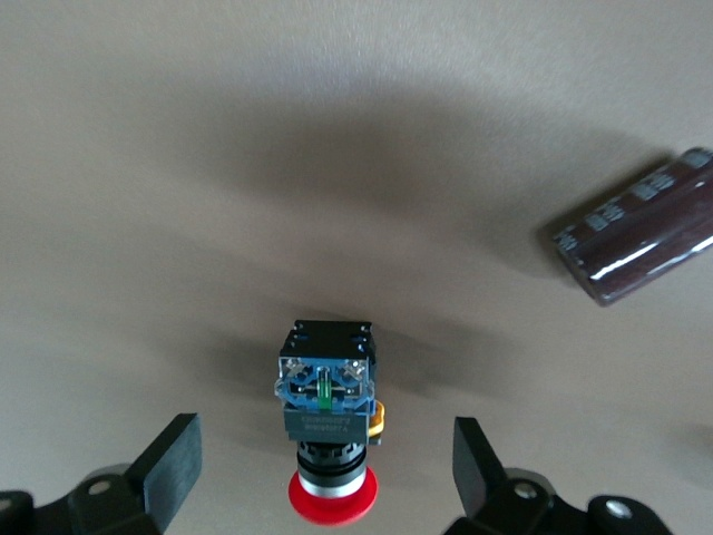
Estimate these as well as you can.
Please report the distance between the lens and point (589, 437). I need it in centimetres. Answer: Around 19.1 cm
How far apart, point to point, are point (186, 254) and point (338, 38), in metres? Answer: Around 0.098 m
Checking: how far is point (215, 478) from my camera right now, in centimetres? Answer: Around 21.4 cm
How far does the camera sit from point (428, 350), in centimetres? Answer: Around 18.0 cm
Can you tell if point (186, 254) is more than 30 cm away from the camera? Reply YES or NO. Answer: NO
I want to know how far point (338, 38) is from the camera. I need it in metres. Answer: Around 0.139 m
